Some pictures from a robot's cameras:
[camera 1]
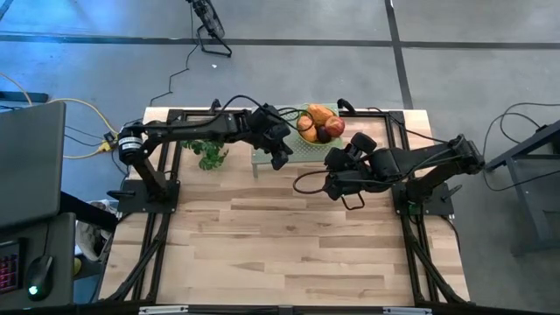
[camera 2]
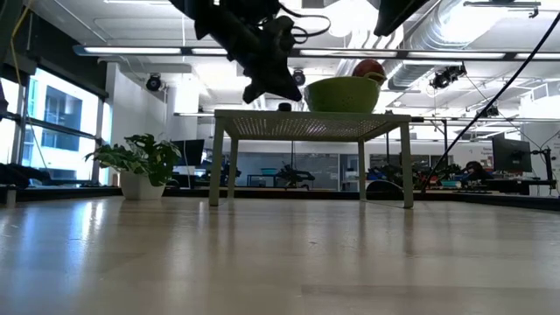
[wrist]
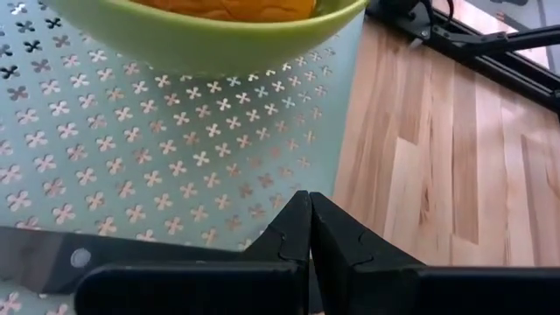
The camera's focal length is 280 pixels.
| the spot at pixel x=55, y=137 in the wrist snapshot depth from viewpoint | 0.115 meters. |
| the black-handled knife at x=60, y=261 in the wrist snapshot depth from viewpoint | 0.099 meters. |
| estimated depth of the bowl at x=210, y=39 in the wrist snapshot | 0.074 meters. |
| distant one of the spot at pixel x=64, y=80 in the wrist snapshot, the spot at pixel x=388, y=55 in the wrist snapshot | The spot at pixel x=388, y=55 in the wrist snapshot. |
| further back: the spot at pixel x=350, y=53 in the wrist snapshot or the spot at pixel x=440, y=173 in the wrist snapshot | The spot at pixel x=440, y=173 in the wrist snapshot. |
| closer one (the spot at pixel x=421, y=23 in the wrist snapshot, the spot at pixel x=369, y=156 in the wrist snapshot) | The spot at pixel x=369, y=156 in the wrist snapshot. |
